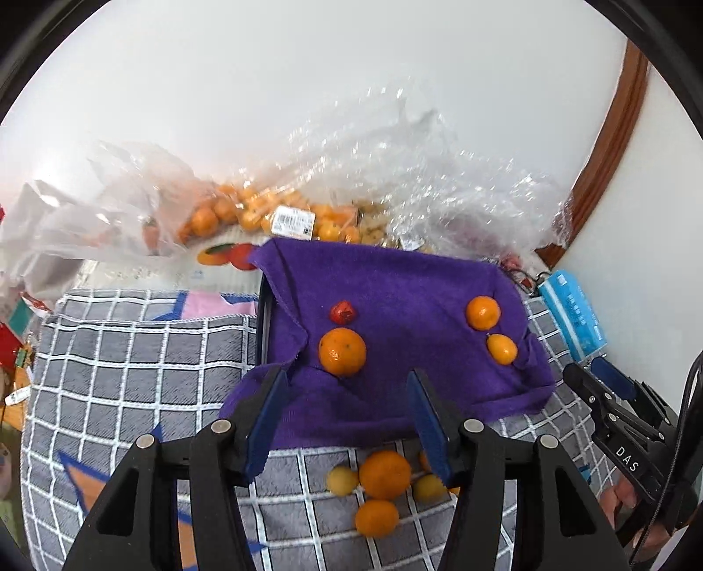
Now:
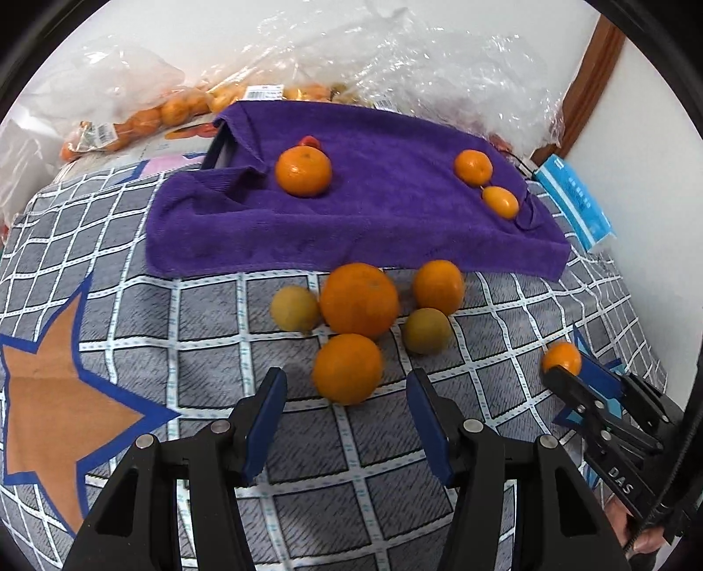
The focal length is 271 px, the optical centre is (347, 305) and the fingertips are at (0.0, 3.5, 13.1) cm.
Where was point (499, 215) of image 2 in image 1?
[499, 364]
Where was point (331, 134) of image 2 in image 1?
[359, 279]
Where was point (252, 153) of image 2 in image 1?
[293, 319]
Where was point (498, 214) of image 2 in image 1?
[498, 363]
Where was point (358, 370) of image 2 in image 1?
[384, 523]
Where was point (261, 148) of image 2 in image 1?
[299, 305]
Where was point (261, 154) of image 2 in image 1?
[300, 316]
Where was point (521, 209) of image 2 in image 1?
[519, 352]
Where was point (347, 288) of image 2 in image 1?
[379, 476]
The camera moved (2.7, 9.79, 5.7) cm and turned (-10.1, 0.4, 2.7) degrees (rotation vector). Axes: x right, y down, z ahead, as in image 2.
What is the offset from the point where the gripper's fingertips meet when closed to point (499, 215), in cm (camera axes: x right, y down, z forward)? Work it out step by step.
Same point in image 1: (499, 364)
Lens distortion: too large to triangulate
Depth ~ 22.7 cm
Right of the camera ~ 15.0 cm
Down from the camera ~ -8.8 cm
Offset = (right, down, depth) - fingertips = (15.0, -8.8, 22.7) - (0.0, 3.5, 13.1) = (15.0, -12.3, 9.6) cm
Would the fingertips close on that exact spot? no
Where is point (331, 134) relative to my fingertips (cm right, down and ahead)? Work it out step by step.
Same point in image 1: (359, 279)
Lens distortion: too large to triangulate
Depth ~ 25.0 cm
Right of the camera ~ -1.8 cm
Down from the camera ~ -18.4 cm
Offset = (right, down, depth) - fingertips = (-1.8, -18.4, 25.0) - (0.0, 3.5, 13.1) = (-1.8, -21.9, 11.9) cm
Would the fingertips close on that exact spot? no
